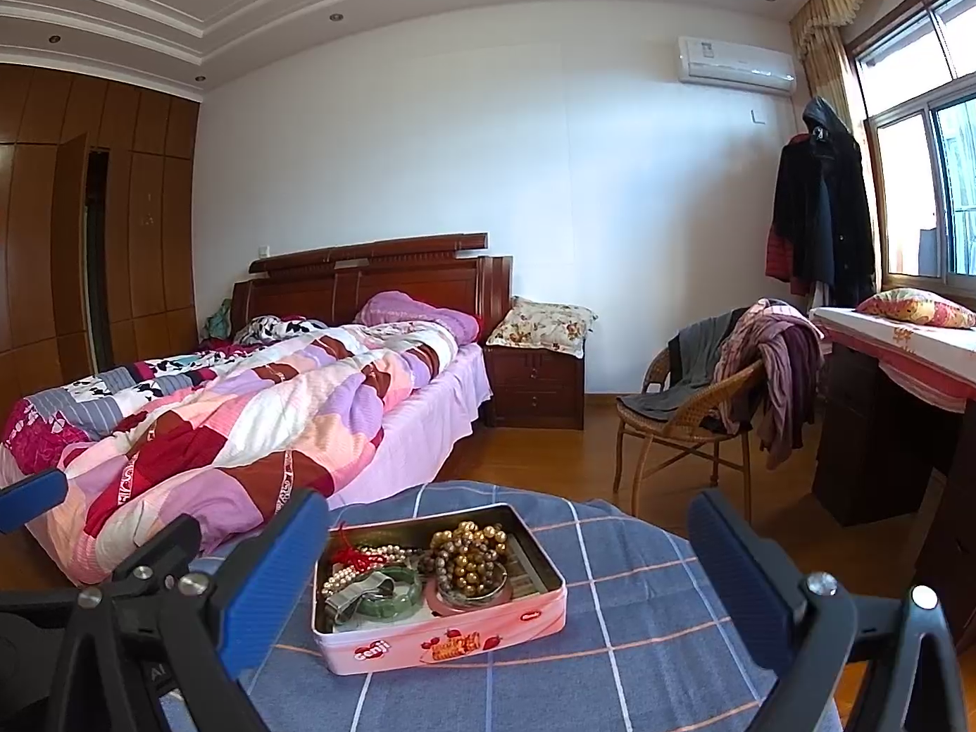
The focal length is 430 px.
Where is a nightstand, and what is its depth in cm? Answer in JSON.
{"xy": [538, 386], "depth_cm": 227.0}
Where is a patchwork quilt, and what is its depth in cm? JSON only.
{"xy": [276, 421], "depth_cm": 90.6}
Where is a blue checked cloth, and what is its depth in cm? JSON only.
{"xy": [628, 704], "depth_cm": 21.9}
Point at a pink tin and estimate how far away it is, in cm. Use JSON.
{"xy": [534, 611], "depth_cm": 29.0}
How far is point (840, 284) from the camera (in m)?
1.58
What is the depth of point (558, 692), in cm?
23.8
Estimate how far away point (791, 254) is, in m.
1.81
